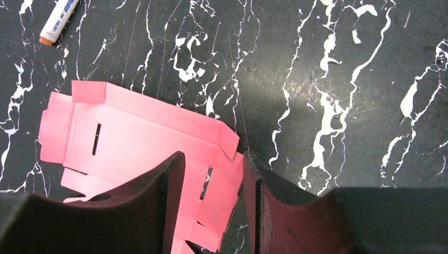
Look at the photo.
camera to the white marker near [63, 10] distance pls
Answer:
About 21.8 cm
